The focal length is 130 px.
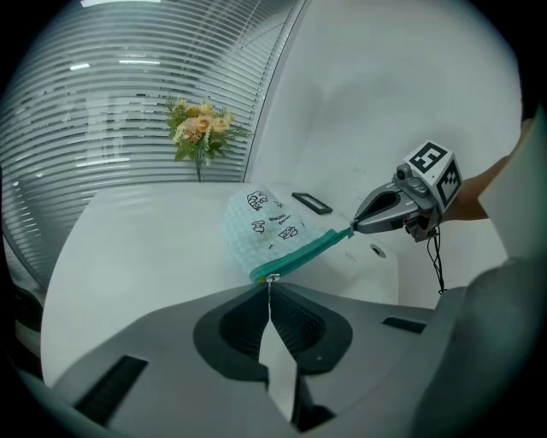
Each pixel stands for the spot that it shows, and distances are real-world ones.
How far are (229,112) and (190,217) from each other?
1.005 ft

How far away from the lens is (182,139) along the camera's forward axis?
0.758ft

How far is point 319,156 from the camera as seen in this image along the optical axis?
0.605 metres

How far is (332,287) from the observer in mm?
208

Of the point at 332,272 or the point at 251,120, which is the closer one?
the point at 332,272

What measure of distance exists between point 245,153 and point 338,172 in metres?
0.433

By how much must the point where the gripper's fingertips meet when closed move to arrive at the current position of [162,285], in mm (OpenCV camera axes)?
(-154, 35, 19)

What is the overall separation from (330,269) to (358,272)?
0.293 feet

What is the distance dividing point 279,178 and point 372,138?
482 mm

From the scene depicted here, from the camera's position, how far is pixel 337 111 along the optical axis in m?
0.473

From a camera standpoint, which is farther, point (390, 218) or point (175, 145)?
point (175, 145)

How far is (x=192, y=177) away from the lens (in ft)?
1.343

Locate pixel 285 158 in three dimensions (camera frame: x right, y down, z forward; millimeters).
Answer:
(62, -308, 617)

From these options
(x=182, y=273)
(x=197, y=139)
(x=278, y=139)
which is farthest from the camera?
(x=278, y=139)

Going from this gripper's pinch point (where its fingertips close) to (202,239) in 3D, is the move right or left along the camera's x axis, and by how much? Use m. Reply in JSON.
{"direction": "left", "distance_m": 0.138}

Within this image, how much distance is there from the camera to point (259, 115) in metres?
0.416

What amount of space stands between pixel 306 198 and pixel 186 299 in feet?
1.875

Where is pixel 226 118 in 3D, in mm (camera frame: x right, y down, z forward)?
(-130, -280, 292)

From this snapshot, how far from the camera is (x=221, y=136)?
1.050ft

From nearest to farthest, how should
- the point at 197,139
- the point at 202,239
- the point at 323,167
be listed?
the point at 202,239, the point at 197,139, the point at 323,167

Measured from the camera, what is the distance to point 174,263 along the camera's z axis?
0.532ft

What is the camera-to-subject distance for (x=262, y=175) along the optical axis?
0.598 metres

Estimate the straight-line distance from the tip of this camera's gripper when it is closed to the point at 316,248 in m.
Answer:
0.064

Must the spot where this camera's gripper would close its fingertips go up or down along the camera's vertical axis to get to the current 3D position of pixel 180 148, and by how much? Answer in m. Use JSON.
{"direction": "up", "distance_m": 0.230}

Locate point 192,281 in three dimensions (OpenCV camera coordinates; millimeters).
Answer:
(-111, 85, 151)

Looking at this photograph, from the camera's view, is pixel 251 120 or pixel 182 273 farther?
pixel 251 120

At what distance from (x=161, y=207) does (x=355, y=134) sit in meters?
0.751
